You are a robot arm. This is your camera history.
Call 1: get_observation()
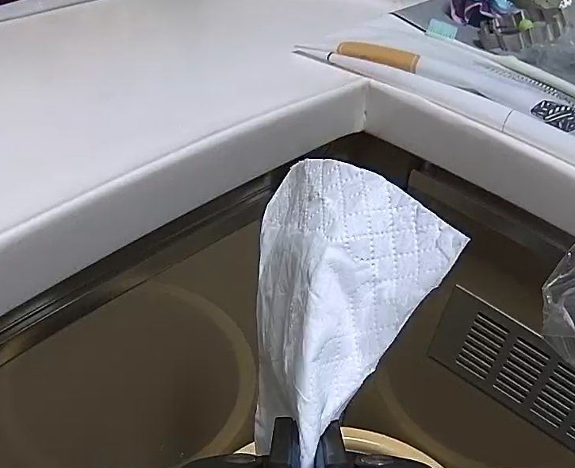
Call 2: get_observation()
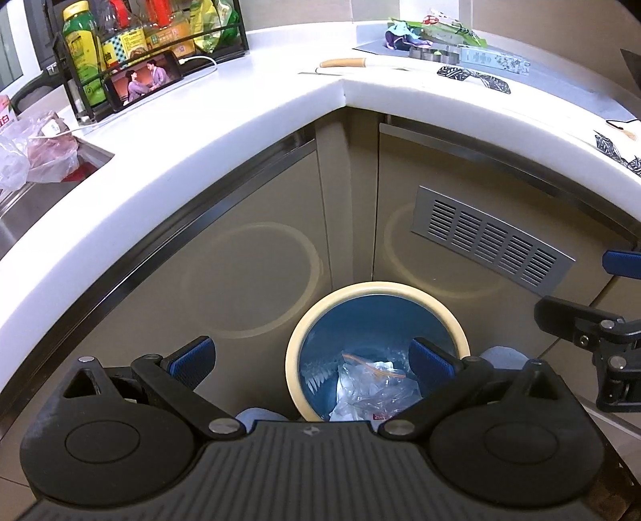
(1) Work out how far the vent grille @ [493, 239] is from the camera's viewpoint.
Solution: 337 millimeters
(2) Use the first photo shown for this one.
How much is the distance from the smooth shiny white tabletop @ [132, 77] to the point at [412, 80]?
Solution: 190 millimeters
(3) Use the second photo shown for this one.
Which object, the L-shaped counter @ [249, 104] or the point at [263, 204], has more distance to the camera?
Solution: the point at [263, 204]
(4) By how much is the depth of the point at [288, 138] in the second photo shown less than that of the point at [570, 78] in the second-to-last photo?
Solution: 168 millimeters
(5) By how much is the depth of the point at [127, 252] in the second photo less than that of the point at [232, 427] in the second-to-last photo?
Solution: 309 millimeters
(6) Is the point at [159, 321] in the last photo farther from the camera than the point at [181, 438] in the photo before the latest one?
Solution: no
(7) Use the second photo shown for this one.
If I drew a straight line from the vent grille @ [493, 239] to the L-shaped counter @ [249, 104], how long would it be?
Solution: 334 millimeters
